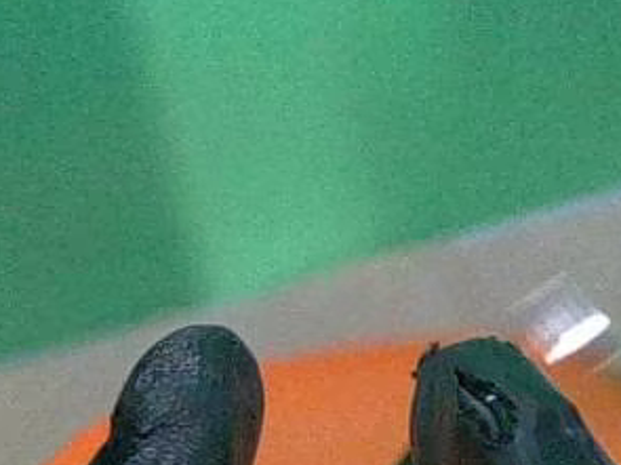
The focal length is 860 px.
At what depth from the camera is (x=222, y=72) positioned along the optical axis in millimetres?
426

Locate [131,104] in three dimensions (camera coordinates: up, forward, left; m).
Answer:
(0.062, 0.421, 0.087)

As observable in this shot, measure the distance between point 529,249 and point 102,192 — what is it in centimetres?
22.9

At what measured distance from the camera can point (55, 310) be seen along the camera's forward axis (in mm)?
452

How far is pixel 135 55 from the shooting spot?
1.353 ft

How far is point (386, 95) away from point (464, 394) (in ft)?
1.24

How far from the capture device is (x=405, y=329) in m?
0.42

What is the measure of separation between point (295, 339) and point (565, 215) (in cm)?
17.8

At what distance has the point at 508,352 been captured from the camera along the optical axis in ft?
0.29

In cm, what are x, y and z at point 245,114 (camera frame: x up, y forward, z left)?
(5.8, 43.7, 3.3)

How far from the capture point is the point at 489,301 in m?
0.43

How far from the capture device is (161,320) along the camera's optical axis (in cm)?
46.8

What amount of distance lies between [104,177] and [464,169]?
19.4 centimetres

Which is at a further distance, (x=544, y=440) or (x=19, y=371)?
(x=19, y=371)

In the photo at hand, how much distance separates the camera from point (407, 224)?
0.49m

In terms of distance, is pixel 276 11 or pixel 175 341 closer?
pixel 175 341

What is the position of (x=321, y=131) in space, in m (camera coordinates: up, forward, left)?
(0.051, 0.451, -0.005)

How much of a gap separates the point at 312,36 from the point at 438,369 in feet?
1.17

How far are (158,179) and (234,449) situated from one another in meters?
0.37

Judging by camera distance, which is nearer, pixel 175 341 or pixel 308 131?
pixel 175 341

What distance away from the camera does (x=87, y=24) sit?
0.40 meters
